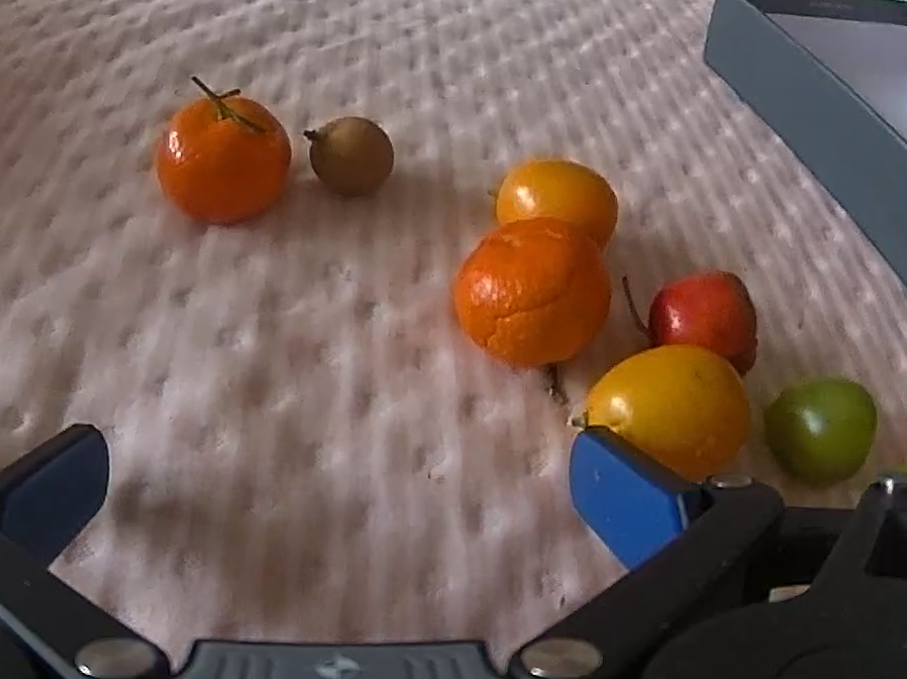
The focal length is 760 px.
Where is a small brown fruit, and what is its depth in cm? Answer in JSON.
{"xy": [350, 156], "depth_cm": 22.6}
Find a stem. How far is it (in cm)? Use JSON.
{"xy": [223, 107], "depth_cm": 21.0}
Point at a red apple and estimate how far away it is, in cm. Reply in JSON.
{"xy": [703, 318], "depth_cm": 16.9}
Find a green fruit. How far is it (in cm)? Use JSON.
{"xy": [820, 430], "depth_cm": 15.0}
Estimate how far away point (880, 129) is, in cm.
22.6
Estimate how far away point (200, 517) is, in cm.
15.3
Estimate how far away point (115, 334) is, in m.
0.190
